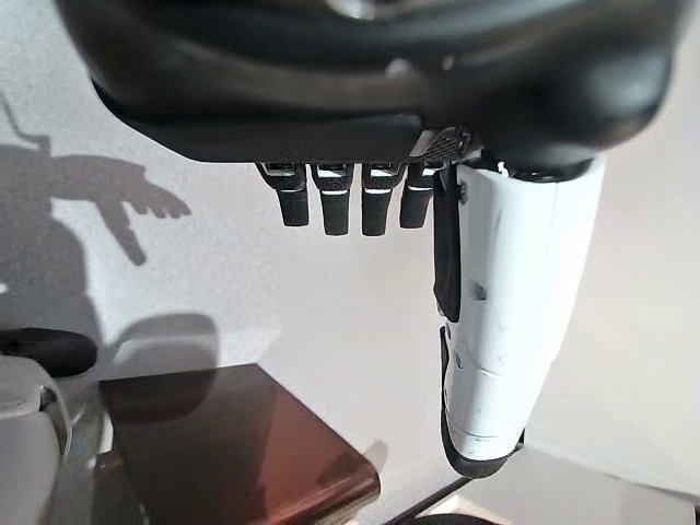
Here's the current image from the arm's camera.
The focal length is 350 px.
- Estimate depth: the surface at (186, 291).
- roughly 612 millimeters
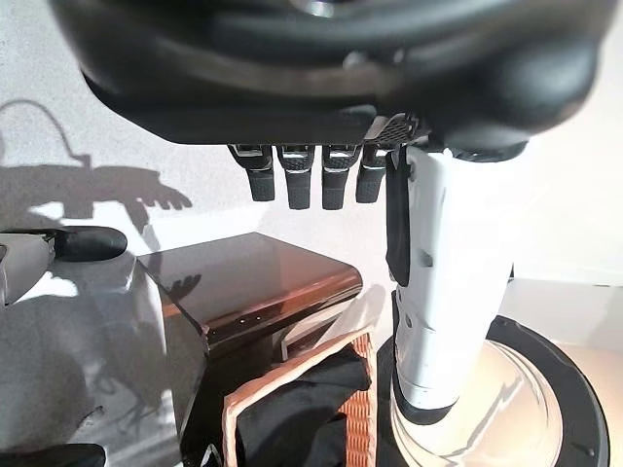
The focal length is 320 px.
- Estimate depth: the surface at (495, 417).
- roughly 510 millimeters
